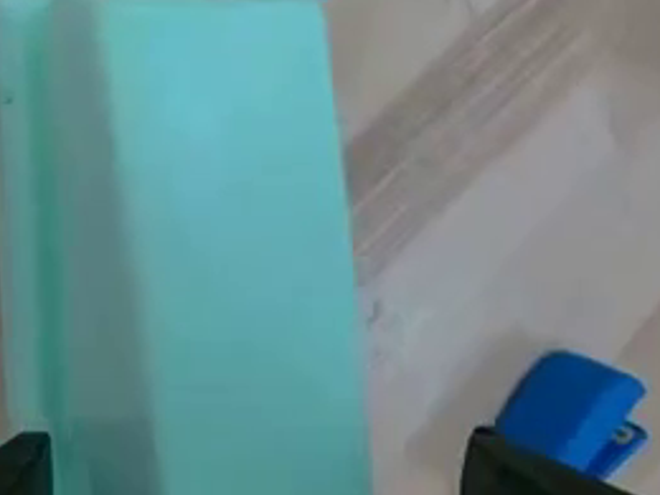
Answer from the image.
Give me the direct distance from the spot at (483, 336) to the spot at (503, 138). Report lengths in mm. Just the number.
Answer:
40
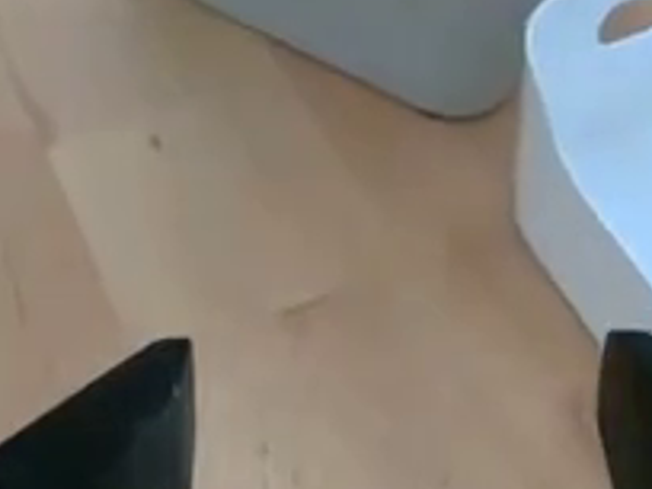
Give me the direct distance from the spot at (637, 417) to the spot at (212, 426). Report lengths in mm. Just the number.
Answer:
230
